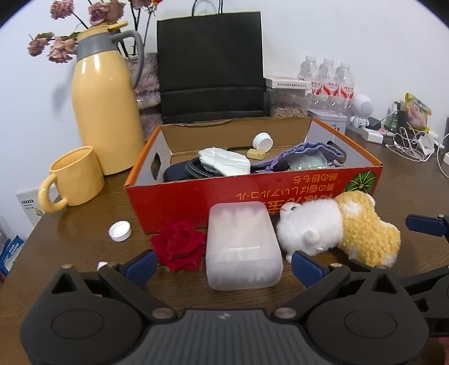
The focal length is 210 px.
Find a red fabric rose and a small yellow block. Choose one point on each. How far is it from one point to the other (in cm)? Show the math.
Red fabric rose: at (178, 246), depth: about 19.5 cm
Small yellow block: at (256, 154), depth: about 38.4 cm
Offset across the image: about 16.9 cm
Depth offset = 38.4 - 19.5 = 18.9 cm
Straight-line distance = sqrt(offset across the image^2 + depth offset^2) = sqrt(16.9^2 + 18.9^2) = 25.4 cm
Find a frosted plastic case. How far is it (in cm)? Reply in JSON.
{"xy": [243, 247], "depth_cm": 17.2}
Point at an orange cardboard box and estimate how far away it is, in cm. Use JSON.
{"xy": [252, 194], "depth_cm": 22.2}
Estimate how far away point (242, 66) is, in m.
0.412
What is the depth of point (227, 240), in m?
0.180
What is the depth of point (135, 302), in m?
0.064
